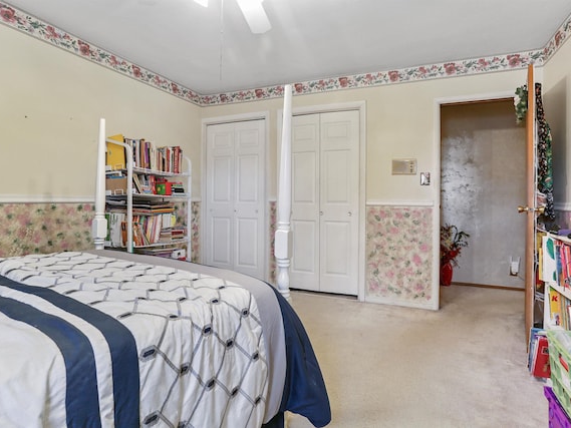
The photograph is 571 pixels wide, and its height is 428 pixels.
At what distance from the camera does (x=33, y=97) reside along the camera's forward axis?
8.54ft

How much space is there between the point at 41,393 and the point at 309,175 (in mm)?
3312

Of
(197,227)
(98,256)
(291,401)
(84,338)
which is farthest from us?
(197,227)

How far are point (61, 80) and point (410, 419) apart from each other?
10.7ft

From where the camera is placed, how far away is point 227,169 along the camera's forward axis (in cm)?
424

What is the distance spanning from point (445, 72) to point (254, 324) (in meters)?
3.12

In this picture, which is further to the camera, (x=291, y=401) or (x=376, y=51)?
(x=376, y=51)

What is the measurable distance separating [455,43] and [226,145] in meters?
2.60

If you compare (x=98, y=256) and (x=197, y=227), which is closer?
(x=98, y=256)

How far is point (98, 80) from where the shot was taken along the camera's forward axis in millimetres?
3055

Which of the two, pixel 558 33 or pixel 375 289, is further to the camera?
pixel 375 289

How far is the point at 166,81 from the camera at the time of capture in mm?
3740

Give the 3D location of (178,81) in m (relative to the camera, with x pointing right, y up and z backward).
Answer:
(-1.16, 1.44, -3.83)

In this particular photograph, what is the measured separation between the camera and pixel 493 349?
7.69ft

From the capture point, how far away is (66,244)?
2.81 metres

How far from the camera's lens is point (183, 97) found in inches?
159

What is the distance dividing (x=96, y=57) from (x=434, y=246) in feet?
11.3

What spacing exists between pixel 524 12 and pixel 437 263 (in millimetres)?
2091

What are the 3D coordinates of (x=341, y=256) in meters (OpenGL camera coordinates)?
(0.60, -0.45, -3.69)

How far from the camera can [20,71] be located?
8.30ft

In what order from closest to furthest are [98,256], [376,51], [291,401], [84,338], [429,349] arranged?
1. [84,338]
2. [291,401]
3. [98,256]
4. [429,349]
5. [376,51]

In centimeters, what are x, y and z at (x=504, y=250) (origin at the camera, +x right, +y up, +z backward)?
(267, -44, -415)

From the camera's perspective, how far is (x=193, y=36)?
2.80m
